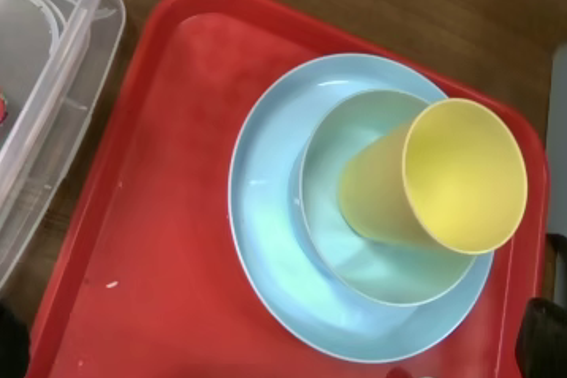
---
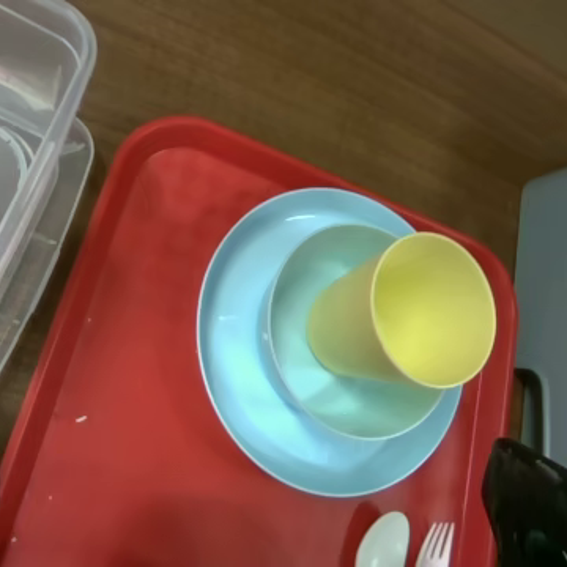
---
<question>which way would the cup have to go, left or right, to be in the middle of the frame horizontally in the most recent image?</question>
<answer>left</answer>
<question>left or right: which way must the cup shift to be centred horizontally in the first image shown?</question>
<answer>left</answer>
